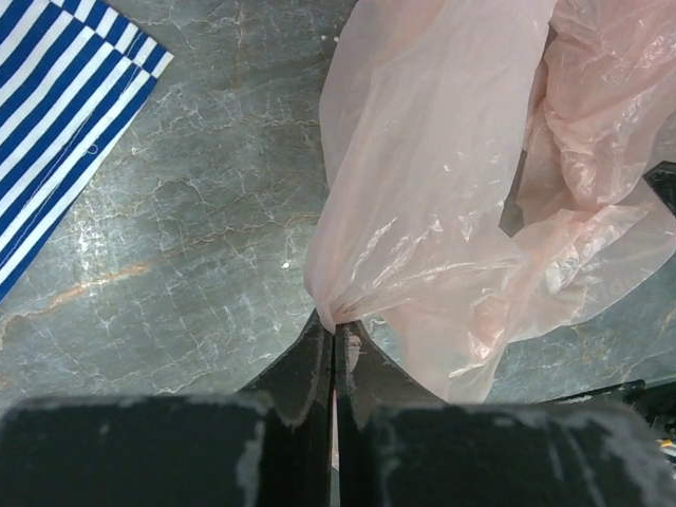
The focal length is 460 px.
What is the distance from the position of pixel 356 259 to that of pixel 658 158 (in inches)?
9.20

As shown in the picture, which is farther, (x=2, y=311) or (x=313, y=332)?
(x=2, y=311)

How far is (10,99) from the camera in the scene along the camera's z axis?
0.662ft

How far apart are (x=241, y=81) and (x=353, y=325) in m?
0.168

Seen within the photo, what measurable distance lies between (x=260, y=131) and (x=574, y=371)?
1.197 ft

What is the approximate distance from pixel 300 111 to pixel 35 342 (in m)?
0.193

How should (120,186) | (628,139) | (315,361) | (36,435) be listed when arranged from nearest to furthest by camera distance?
1. (36,435)
2. (315,361)
3. (120,186)
4. (628,139)

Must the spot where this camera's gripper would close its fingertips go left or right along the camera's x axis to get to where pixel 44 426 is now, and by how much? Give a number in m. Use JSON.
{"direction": "left", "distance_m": 0.020}

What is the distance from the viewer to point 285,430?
1.62 inches

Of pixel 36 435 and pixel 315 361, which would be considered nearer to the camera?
pixel 36 435

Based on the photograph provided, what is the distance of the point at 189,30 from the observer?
0.726 ft

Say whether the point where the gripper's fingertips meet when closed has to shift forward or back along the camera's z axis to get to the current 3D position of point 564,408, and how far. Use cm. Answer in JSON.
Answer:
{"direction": "back", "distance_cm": 11.6}

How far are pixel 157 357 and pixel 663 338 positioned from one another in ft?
1.574

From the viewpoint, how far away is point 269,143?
0.254 metres

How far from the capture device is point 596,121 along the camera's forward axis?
0.848 feet

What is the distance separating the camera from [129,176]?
0.774 feet

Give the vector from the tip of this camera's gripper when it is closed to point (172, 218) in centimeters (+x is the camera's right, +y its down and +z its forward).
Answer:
(-9.0, -3.8, 10.1)

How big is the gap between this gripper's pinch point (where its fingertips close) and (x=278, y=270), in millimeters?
139

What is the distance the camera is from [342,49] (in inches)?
9.66

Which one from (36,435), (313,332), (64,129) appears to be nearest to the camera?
(36,435)

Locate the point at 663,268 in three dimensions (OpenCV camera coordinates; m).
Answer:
(0.303, 0.014, 0.418)

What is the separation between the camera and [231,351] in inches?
11.51

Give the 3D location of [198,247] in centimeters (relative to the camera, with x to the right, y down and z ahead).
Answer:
(-8.0, -0.3, 26.1)

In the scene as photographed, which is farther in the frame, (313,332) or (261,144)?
(261,144)

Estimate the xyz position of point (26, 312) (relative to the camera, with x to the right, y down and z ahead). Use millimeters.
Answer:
(-165, 31, 241)

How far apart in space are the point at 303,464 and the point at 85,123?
222 mm

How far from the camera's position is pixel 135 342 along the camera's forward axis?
0.268 meters
